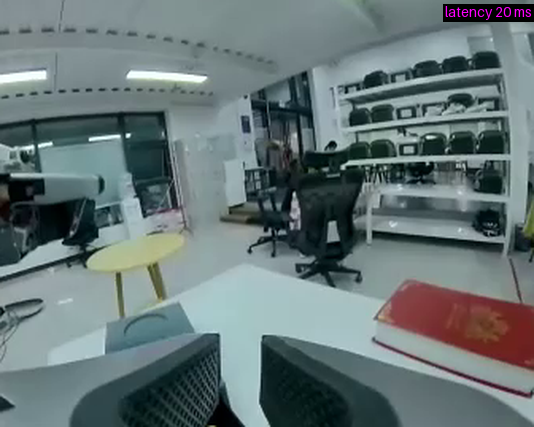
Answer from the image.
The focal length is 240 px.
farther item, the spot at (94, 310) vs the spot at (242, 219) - The spot at (242, 219)
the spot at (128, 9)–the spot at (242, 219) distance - 3.84 m
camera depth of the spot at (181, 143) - 4.62 m
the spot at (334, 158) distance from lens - 1.63 m
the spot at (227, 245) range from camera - 3.56 m
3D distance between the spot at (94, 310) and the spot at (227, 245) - 2.02 m
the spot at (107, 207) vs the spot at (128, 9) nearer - The spot at (128, 9)
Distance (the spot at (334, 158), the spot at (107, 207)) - 4.53 m
